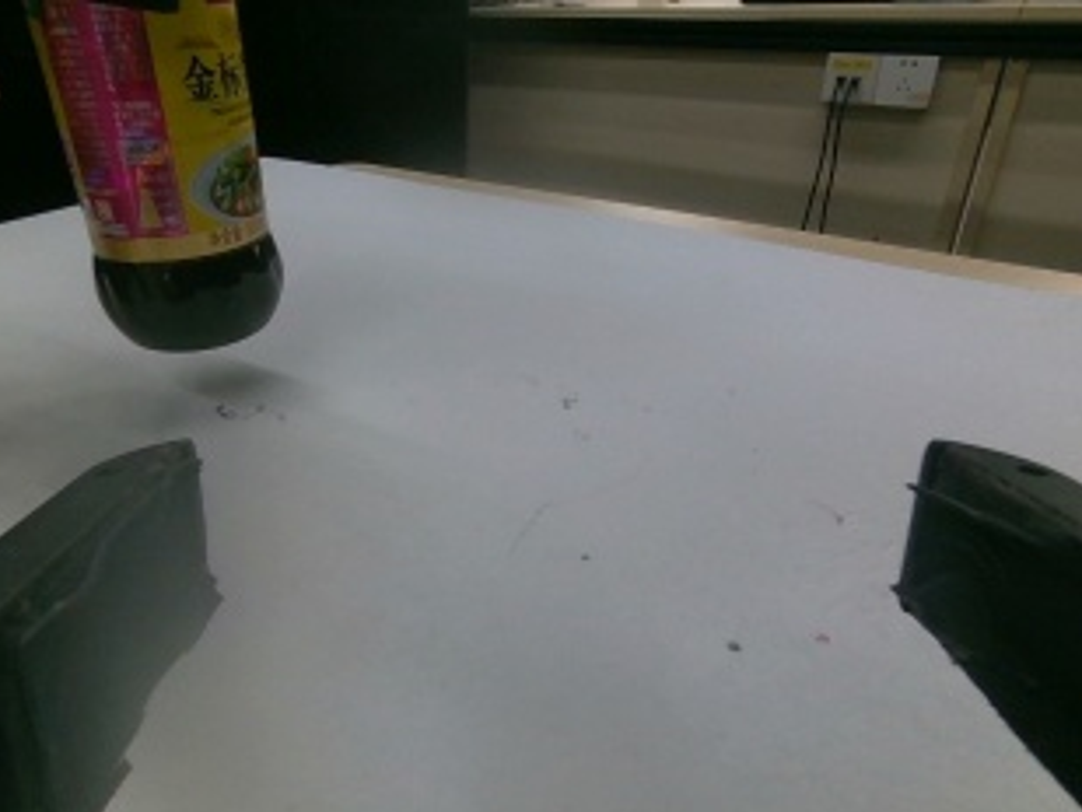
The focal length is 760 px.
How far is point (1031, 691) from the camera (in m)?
0.075
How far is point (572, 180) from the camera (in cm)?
169.0
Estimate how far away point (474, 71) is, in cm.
169.4
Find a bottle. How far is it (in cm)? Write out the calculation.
Position in the image: (141, 57)
Endpoints: (78, 181), (254, 150)
Span in the image = √((254 - 78)² + (181 - 150)²) = 179 px
Physical span ≈ 5.7 cm
Depth = focal length · physical span / span in the image = 760 · 5.7 / 179 = 24.2 cm
